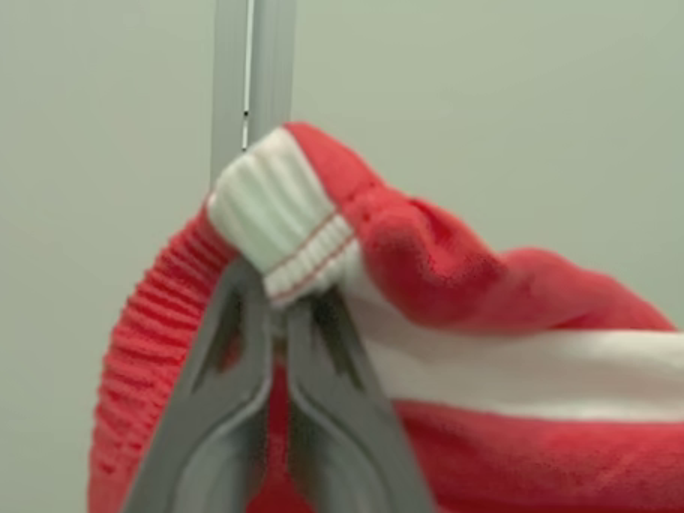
true distance the point at column 504, row 131 to the point at column 161, row 81 (m):
0.394
the point at column 197, row 50 camera depth (m):
0.608
the point at column 161, row 81 depth (from camera) (m):
0.596
foreground pick, the point at column 530, row 48 vs the point at column 23, row 393:
point at column 23, row 393
the point at column 482, row 65 camera depth (m):
0.787
sensor-to-point at column 467, row 71 distance (m):
0.777
depth to the point at column 504, row 131 (m):
0.818
